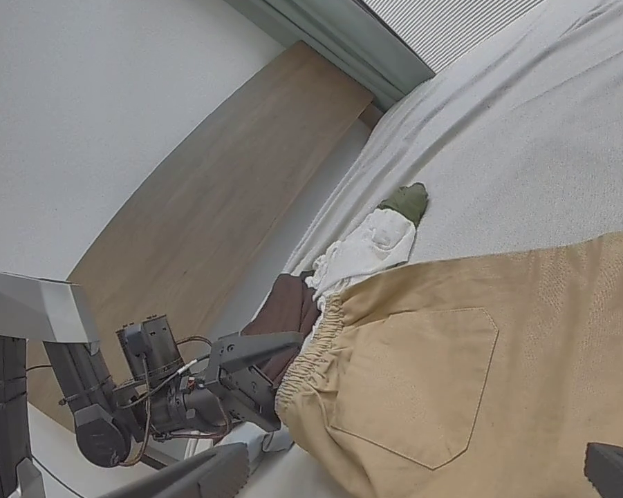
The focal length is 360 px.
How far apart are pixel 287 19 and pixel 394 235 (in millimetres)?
1196

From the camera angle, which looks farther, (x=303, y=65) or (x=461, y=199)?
(x=303, y=65)

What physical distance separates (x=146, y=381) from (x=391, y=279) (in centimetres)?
26.8

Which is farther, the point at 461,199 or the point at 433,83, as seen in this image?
the point at 433,83

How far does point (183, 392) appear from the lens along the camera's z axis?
0.34m

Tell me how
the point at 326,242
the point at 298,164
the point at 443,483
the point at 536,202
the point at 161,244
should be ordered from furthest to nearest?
the point at 298,164
the point at 161,244
the point at 326,242
the point at 536,202
the point at 443,483

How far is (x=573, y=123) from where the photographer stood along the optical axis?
311 millimetres

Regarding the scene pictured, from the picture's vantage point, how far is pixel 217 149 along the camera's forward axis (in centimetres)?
114.1

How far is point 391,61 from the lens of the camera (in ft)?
4.07

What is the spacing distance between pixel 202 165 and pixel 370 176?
520mm

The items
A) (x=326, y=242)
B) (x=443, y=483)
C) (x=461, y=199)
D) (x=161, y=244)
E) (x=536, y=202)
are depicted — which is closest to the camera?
(x=443, y=483)

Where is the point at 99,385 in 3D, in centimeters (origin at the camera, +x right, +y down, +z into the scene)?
(-22.8, 13.6, 35.1)

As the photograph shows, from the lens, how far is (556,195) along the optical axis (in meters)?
0.28

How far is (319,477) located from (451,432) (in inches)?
7.85

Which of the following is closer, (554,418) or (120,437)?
(554,418)

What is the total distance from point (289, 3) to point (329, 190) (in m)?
0.73

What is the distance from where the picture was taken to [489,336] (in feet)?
0.73

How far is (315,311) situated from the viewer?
53.7 cm

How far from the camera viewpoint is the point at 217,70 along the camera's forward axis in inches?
49.61

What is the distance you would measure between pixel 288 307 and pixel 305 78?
1033 millimetres

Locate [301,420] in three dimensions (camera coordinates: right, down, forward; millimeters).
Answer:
(-15, 153, 309)

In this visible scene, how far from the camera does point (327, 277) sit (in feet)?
1.79

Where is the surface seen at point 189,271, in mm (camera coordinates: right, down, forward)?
(-343, 58, 1016)
